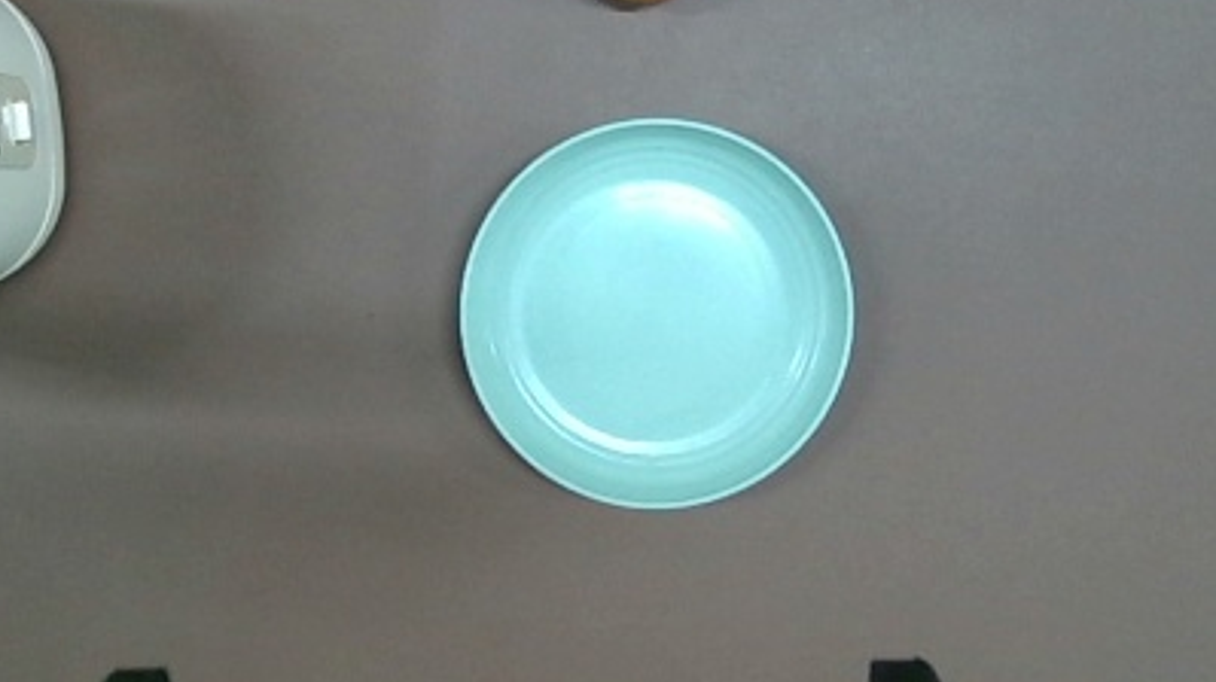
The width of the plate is 19.8 cm.
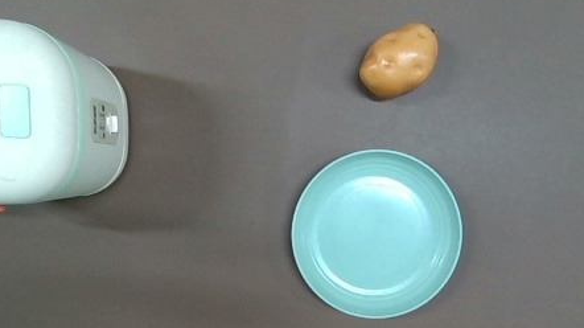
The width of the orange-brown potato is 9.0 cm.
